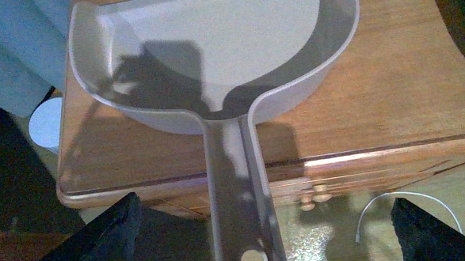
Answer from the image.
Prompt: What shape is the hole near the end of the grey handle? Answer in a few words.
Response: Round or oval

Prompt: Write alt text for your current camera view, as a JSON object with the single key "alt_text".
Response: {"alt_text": "A grey pan-like object with a long handle sticking out over the edge of a wooden surface, with dark gripper fingers at the bottom corners."}

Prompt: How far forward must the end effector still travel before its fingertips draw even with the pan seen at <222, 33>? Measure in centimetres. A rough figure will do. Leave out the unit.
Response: 22

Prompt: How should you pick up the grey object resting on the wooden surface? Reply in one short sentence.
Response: Grip it firmly by its long handle and keep it level as you lift.

